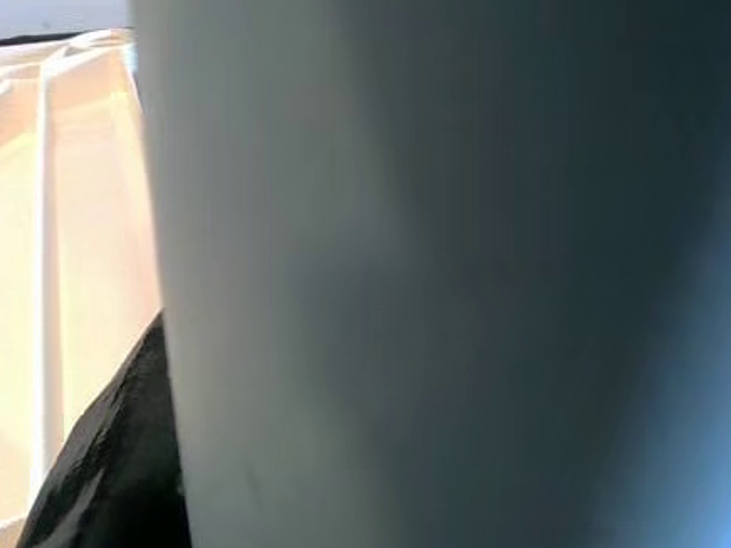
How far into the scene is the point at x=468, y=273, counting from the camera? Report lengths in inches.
about 2.0 in
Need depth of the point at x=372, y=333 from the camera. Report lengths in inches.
about 2.1 in
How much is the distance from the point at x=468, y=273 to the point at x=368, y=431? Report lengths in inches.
about 0.6 in
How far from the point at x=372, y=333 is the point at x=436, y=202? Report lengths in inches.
about 0.5 in
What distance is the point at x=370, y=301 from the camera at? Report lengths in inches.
about 2.0 in
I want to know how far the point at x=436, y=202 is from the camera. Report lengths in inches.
about 1.9 in
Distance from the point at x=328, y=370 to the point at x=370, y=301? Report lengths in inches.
about 0.3 in
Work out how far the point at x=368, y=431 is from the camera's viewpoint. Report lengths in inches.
about 2.2 in
